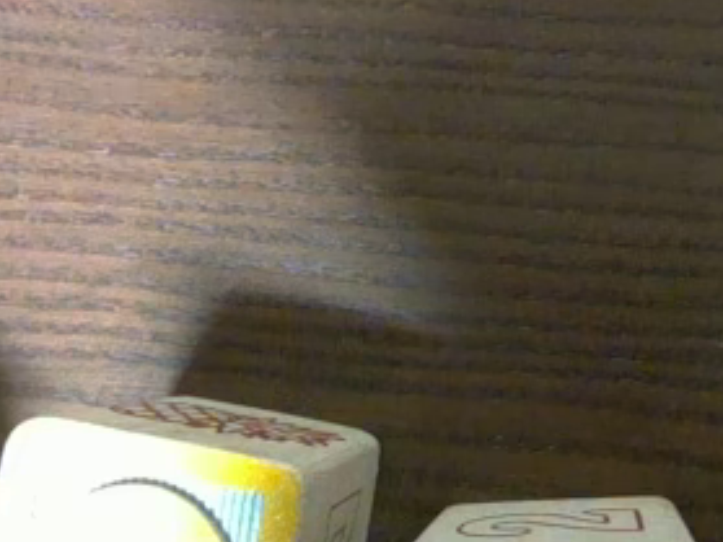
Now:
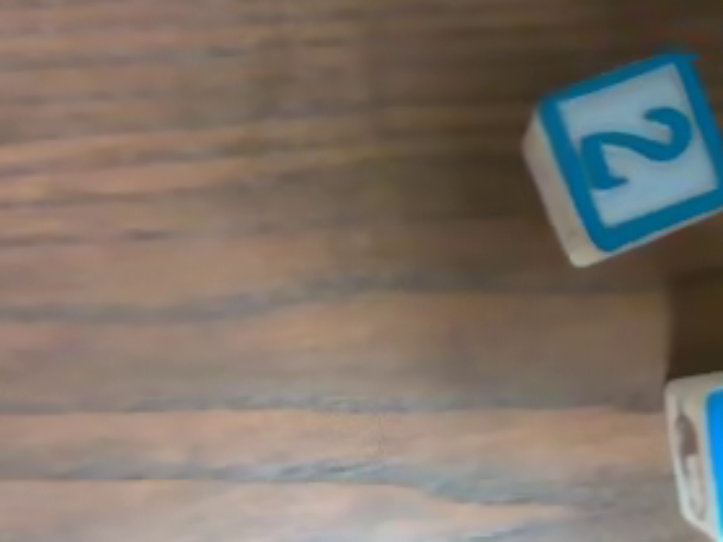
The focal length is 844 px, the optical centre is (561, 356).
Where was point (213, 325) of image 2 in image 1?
out of view
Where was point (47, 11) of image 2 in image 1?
out of view
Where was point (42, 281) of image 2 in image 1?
out of view
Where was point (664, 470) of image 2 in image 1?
out of view
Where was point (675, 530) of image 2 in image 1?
out of view
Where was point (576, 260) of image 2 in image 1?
out of view
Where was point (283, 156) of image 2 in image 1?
out of view
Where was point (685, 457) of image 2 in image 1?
out of view
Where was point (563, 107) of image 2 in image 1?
out of view
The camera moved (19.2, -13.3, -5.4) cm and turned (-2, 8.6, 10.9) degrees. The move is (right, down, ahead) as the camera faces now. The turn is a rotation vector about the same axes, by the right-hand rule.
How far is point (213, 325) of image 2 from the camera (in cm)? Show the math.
In image 1: out of view, so can't triangulate
Estimated depth: about 17.1 cm
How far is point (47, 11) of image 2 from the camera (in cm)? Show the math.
In image 1: out of view, so can't triangulate
Estimated depth: about 16.6 cm
